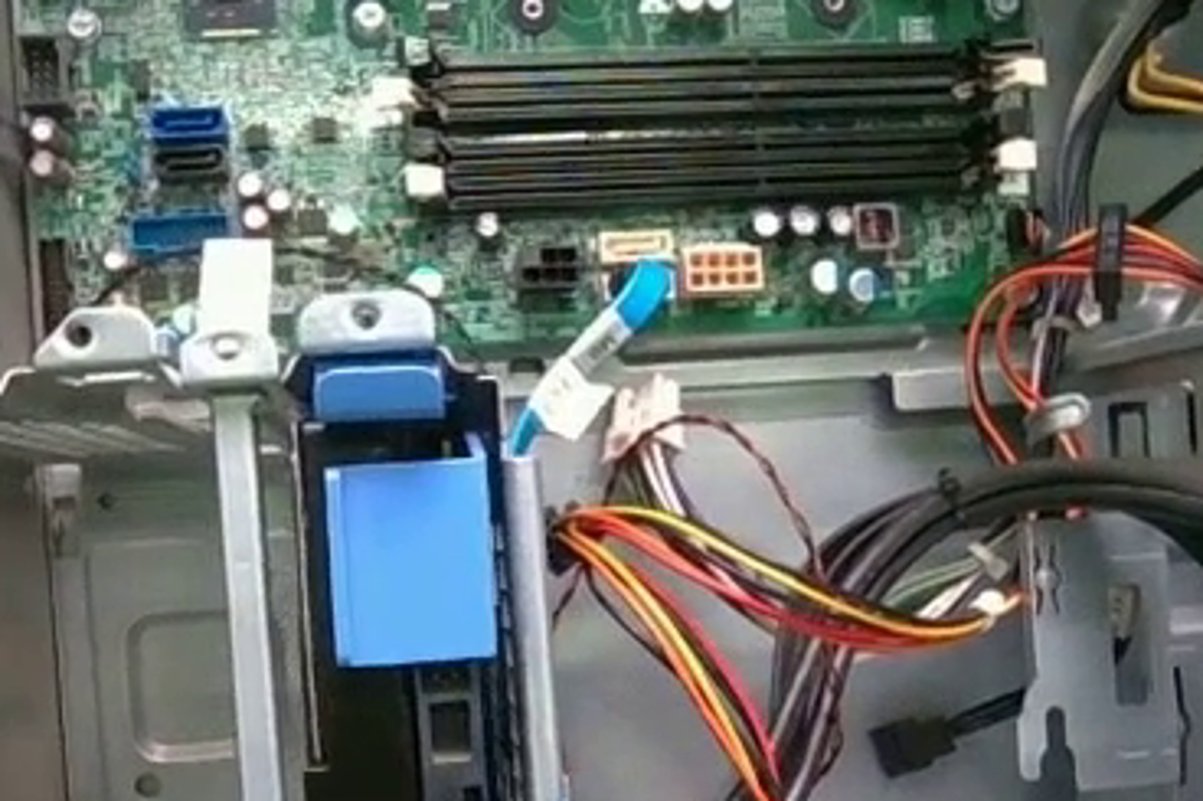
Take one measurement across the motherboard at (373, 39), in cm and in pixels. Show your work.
Real size ~ 24.4 cm
Endpoints: (21, 39), (1018, 39)
Size in the image = 1018 - 21 = 997 px
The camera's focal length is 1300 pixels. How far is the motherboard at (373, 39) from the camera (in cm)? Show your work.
Distance = focal length * real size / size in the image = 1300 * 24.4 / 997 = 31.8 cm
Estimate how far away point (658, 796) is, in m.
0.334
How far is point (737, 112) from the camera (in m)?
0.316
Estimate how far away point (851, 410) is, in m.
0.337
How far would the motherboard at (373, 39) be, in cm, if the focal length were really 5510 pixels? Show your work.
Distance = focal length * real size / size in the image = 5510 * 24.4 / 997 = 134.8 cm
